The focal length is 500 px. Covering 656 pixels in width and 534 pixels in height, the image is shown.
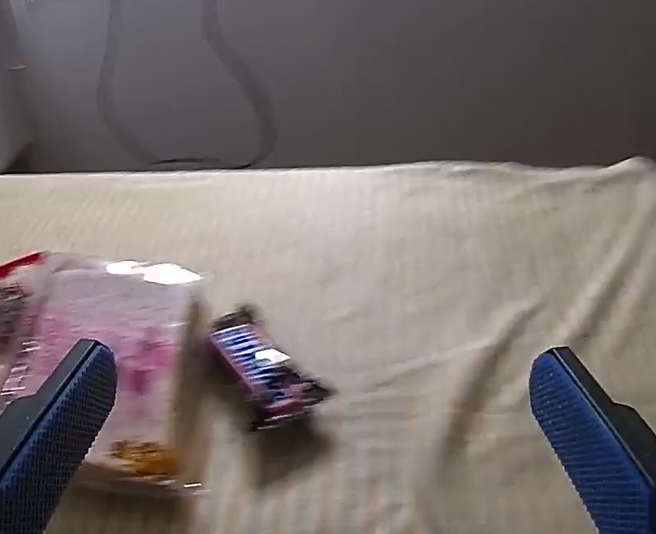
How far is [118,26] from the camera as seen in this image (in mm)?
585

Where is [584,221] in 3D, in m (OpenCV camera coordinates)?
(0.176, -0.027, 0.313)

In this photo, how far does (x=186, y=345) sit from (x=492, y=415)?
14.6 cm

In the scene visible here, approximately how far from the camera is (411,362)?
248mm

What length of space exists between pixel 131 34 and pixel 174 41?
0.211 ft

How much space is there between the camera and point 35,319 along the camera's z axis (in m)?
0.237

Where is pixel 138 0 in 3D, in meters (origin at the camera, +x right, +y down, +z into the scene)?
(-0.254, -0.348, 0.564)

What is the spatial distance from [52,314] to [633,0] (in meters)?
0.736

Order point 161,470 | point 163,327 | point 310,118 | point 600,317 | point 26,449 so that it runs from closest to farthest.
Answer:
1. point 26,449
2. point 161,470
3. point 163,327
4. point 600,317
5. point 310,118

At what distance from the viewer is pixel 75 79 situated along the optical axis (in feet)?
2.084

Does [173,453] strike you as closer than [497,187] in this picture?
Yes

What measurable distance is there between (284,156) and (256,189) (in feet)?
1.233

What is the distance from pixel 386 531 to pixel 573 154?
66.7cm

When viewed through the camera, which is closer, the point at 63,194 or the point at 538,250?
the point at 538,250

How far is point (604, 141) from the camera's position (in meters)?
0.666

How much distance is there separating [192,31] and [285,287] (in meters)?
0.465

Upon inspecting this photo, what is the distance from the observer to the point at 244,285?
29.6 cm

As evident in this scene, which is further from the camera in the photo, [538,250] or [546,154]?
[546,154]

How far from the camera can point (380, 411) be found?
0.750 feet

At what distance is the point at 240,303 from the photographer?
285 millimetres

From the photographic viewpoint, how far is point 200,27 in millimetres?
589

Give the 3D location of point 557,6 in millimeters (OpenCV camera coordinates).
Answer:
(304, -330, 541)

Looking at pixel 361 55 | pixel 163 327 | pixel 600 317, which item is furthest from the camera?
pixel 361 55
